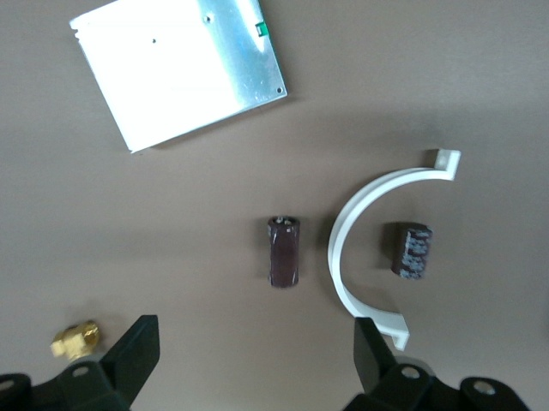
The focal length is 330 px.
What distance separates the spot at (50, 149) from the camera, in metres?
The depth is 0.293 m.

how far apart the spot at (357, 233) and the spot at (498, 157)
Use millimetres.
Around 145 mm, point to point.

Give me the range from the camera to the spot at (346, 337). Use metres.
It's about 0.355 m away.

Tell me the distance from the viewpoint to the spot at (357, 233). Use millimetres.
About 320 mm from the camera.

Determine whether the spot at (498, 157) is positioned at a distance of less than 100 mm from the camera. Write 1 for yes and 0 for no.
0

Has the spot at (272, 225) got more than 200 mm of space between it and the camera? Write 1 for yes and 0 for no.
1

